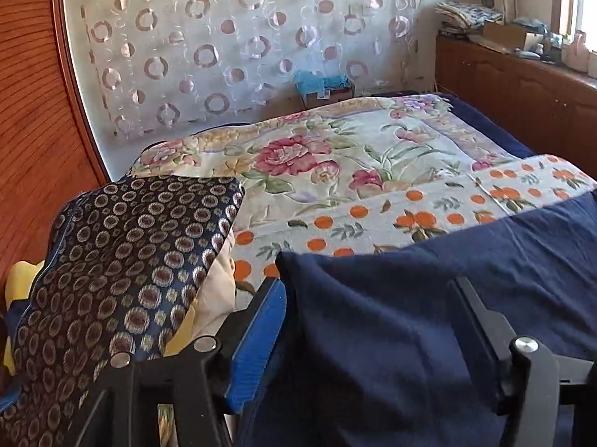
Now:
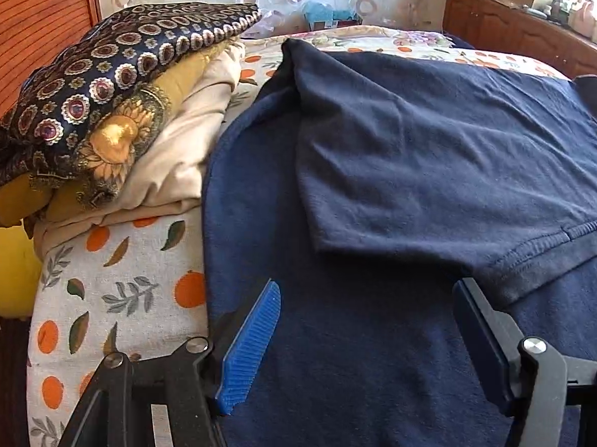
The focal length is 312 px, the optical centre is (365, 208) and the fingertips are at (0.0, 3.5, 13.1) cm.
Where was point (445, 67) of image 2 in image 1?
[467, 248]
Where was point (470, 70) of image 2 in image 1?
[494, 242]
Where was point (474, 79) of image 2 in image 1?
[499, 257]
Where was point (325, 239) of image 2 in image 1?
out of view
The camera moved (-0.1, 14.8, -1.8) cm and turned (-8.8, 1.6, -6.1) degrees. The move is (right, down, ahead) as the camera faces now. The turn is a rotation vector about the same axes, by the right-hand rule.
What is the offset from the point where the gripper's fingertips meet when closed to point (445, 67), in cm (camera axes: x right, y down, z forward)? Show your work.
Same point in image 1: (467, 248)
Lens distortion: too large to triangulate
Depth by eye: about 28.2 cm
Right of the camera: about 8.1 cm
Down from the camera: about -14.2 cm
Offset = (right, down, depth) - fingertips = (8.1, -14.2, 28.2) - (0.0, 3.5, 13.1) = (8.1, -17.7, 15.1) cm
Between the fingers? no
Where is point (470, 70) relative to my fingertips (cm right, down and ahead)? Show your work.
Same point in image 1: (494, 242)
Lens distortion: too large to triangulate
Depth by eye: about 29.4 cm
Right of the camera: about 11.2 cm
Down from the camera: about -14.6 cm
Offset = (right, down, depth) - fingertips = (11.2, -14.6, 29.4) - (0.0, 3.5, 13.1) = (11.2, -18.1, 16.3) cm
Between the fingers? no
